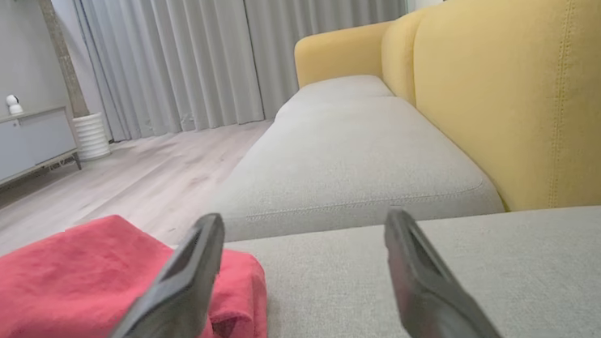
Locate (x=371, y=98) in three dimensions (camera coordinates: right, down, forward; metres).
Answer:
(0.281, -0.279, 1.605)

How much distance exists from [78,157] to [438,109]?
2.957 metres

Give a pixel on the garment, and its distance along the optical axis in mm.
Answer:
[23,331], 197 mm

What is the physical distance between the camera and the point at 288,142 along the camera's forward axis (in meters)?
1.070

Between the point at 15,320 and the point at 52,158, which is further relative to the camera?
the point at 52,158

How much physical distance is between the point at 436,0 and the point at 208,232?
2.718m

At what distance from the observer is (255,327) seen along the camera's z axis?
297 millimetres

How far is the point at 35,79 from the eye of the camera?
10.707ft

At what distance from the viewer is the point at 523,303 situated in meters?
0.306

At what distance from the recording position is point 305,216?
693 mm

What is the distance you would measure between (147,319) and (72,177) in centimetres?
330.2

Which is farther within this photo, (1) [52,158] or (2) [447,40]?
(1) [52,158]

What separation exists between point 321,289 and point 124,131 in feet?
14.228

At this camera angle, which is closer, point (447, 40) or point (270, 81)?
point (447, 40)

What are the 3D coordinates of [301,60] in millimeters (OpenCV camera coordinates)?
(8, -810, 3036)

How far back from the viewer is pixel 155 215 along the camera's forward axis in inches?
71.06

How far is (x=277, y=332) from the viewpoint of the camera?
1.024 feet

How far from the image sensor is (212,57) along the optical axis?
3.915m
